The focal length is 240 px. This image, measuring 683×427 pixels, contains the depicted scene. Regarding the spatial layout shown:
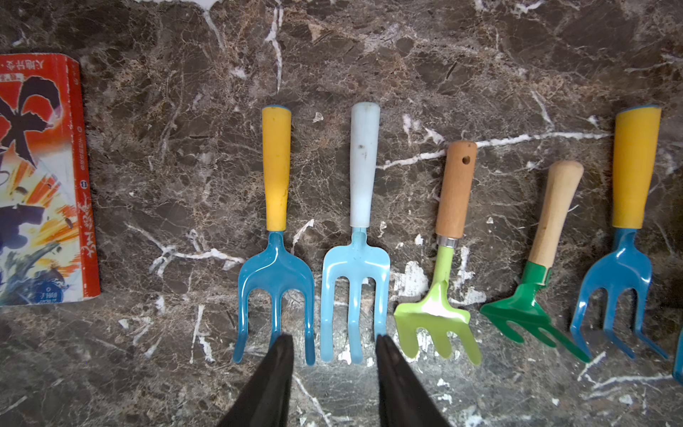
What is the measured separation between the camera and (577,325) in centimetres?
23.2

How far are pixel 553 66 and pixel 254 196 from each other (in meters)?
0.31

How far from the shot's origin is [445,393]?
0.779 feet

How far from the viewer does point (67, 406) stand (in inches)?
9.13

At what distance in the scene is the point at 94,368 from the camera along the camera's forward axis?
23.1 cm

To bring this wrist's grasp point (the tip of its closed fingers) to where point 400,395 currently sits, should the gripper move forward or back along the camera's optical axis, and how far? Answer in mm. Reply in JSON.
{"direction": "back", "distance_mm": 29}

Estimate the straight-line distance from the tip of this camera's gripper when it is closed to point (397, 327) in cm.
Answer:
14.6

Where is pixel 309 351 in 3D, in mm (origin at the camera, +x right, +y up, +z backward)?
(-22, -118, -218)

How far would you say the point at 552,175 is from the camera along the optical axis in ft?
0.70

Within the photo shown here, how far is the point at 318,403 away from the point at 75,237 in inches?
10.44

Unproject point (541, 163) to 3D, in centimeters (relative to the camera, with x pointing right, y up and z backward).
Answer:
(20.0, 4.5, -23.0)

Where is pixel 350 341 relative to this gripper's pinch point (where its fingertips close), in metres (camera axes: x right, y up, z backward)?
(0.016, -0.061, -0.128)

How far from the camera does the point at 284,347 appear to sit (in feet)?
0.28

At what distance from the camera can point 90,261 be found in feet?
0.71

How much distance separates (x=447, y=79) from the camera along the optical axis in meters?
0.23

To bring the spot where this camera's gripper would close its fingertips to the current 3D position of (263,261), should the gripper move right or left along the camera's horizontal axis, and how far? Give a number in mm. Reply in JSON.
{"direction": "left", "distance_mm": 64}

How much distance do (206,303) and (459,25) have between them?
1.131ft

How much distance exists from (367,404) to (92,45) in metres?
0.41

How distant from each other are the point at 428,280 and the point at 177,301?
243mm

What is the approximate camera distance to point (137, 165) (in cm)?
22.5

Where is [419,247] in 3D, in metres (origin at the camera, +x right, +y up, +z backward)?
(0.083, -0.031, -0.232)

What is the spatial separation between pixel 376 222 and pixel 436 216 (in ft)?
0.19
